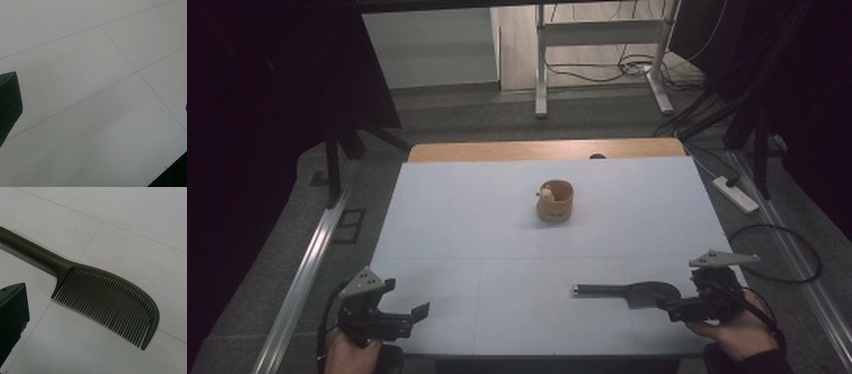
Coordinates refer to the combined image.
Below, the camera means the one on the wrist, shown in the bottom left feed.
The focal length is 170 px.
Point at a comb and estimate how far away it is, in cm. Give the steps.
Location: (101, 292)
Edge pixels: (59, 302), (80, 264)
Apparent span = sqrt((80 - 59)^2 + (302 - 264)^2) = 43 px
True span ≈ 4.6 cm
Distance from the camera = focal length * true span / apparent span = 170 * 4.6 / 43 = 18.2 cm
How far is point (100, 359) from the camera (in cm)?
15.9
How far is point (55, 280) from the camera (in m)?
0.192
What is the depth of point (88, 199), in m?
0.233
